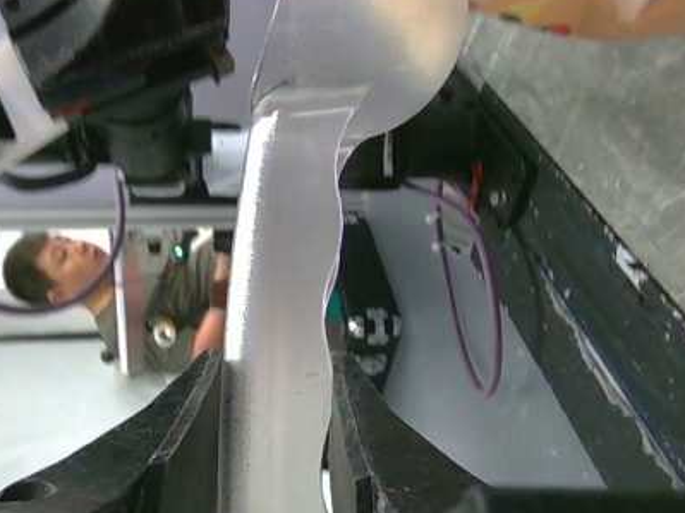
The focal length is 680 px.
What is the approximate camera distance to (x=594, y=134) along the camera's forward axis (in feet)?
1.371

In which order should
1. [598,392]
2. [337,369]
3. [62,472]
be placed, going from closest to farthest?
[62,472]
[337,369]
[598,392]

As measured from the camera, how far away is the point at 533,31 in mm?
485

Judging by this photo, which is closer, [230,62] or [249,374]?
[249,374]

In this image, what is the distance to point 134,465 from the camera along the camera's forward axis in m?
0.080

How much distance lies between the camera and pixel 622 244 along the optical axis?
0.391 m

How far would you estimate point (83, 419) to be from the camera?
3.065m

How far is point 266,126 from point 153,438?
3.50 inches

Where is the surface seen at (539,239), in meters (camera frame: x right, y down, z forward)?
(0.136, -0.012, 0.474)

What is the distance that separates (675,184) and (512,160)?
158 millimetres

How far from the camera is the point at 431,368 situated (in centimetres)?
67.7

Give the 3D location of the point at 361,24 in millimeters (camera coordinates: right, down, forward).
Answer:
(4, -58, 170)

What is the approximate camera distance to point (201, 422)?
3.97 inches

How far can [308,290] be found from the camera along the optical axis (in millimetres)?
143

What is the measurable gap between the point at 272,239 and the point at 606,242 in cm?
31.0

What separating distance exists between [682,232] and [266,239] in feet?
0.897

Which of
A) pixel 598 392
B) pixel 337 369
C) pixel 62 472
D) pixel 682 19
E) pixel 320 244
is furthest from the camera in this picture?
pixel 598 392

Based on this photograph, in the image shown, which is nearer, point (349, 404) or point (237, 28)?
point (349, 404)

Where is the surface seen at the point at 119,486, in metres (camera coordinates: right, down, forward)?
(-0.024, 0.025, 0.071)

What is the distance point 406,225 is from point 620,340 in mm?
378

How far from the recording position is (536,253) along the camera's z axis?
479 millimetres

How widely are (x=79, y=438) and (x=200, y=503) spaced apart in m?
3.201

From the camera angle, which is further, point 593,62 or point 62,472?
point 593,62
